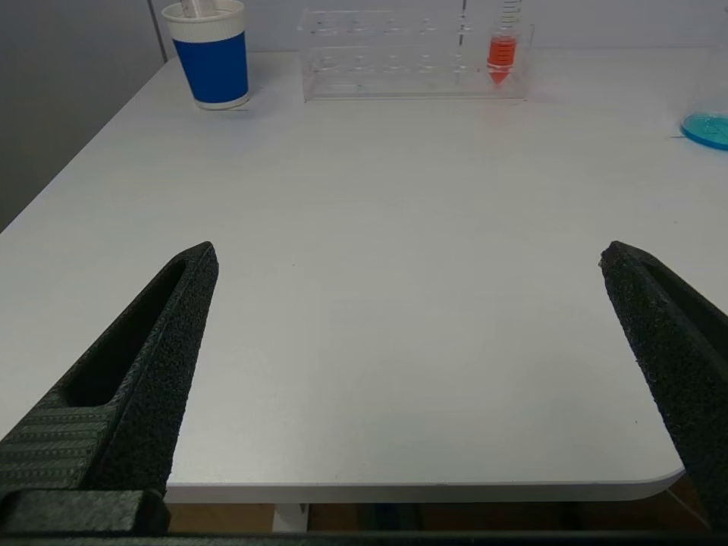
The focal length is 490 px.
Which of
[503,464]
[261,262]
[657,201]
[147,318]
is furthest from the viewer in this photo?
[657,201]

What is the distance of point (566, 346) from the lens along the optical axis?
0.268 m

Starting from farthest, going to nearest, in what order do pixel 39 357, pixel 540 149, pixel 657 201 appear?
1. pixel 540 149
2. pixel 657 201
3. pixel 39 357

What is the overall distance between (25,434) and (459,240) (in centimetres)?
29.9

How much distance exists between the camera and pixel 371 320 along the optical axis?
0.287 meters

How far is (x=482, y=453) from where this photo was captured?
222 millimetres

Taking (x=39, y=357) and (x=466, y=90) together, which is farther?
(x=466, y=90)

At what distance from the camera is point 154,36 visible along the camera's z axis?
68.3cm

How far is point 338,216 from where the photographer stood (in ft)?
1.201

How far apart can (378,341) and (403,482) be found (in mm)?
82

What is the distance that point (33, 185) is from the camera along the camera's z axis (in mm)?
883

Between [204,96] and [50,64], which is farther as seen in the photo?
[50,64]

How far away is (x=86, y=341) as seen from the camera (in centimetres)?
28.0

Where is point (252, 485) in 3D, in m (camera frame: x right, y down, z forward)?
(-0.048, 0.093, 0.214)

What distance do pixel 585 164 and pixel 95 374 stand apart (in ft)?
1.392

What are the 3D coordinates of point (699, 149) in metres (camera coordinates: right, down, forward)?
(0.304, -0.112, 0.433)

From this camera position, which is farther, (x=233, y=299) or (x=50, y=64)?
(x=50, y=64)

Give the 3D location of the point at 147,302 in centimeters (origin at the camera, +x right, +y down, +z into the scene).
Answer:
(-4.3, 0.6, 9.7)

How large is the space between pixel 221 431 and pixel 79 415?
0.567 ft

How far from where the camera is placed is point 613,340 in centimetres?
27.0

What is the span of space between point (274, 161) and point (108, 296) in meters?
0.188

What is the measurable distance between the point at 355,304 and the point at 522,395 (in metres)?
0.108

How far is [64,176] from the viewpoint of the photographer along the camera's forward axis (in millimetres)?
423
